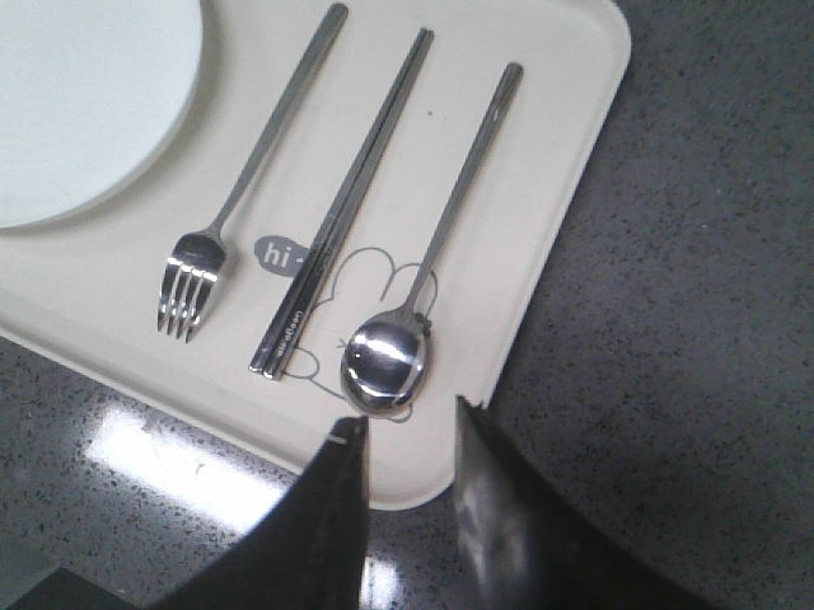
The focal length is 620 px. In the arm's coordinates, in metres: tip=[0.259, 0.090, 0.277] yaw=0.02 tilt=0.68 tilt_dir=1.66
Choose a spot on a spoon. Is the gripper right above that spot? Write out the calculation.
Spoon: at (386, 359)
Going straight down, the gripper lands at: (440, 480)
Error right in the picture ≈ -0.022 m
Error up in the picture ≈ 0.050 m
Picture right, in the arm's axes = (cos(yaw), sin(yaw)) = (cos(0.02), sin(0.02)) = (1.000, 0.020)
Picture up, in the arm's axes = (-sin(yaw), cos(yaw)) = (-0.020, 1.000)
Move = error right * picture right + error up * picture up = -0.022 * (1.000, 0.020) + 0.050 * (-0.020, 1.000) = (-0.023, 0.050) m
New position = tip + move = (0.259, 0.090) + (-0.023, 0.050) = (0.236, 0.140) m
Distance to move = sqrt((-0.023)^2 + 0.050^2) = 0.055 m
Lined up (within 0.02 m)? 0.055 >= 0.02, so no
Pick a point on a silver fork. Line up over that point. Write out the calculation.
Silver fork: at (196, 259)
Going straight down, the gripper lands at: (440, 480)
Error right in the picture ≈ -0.105 m
Error up in the picture ≈ 0.096 m
Picture right, in the arm's axes = (cos(yaw), sin(yaw)) = (cos(0.02), sin(0.02)) = (1.000, 0.020)
Picture up, in the arm's axes = (-sin(yaw), cos(yaw)) = (-0.020, 1.000)
Move = error right * picture right + error up * picture up = -0.105 * (1.000, 0.020) + 0.096 * (-0.020, 1.000) = (-0.107, 0.094) m
New position = tip + move = (0.259, 0.090) + (-0.107, 0.094) = (0.152, 0.184) m
Distance to move = sqrt((-0.107)^2 + 0.094^2) = 0.142 m
Lined up already (within 0.02 m)? 0.142 >= 0.02, so no
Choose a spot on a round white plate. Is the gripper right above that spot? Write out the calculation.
Round white plate: at (97, 73)
Going straight down, the gripper lands at: (440, 480)
Error right in the picture ≈ -0.168 m
Error up in the picture ≈ 0.203 m
Picture right, in the arm's axes = (cos(yaw), sin(yaw)) = (cos(0.02), sin(0.02)) = (1.000, 0.020)
Picture up, in the arm's axes = (-sin(yaw), cos(yaw)) = (-0.020, 1.000)
Move = error right * picture right + error up * picture up = -0.168 * (1.000, 0.020) + 0.203 * (-0.020, 1.000) = (-0.172, 0.200) m
New position = tip + move = (0.259, 0.090) + (-0.172, 0.200) = (0.087, 0.290) m
Distance to move = sqrt((-0.172)^2 + 0.200^2) = 0.264 m
Lined up (within 0.02 m)? 0.264 >= 0.02, so no
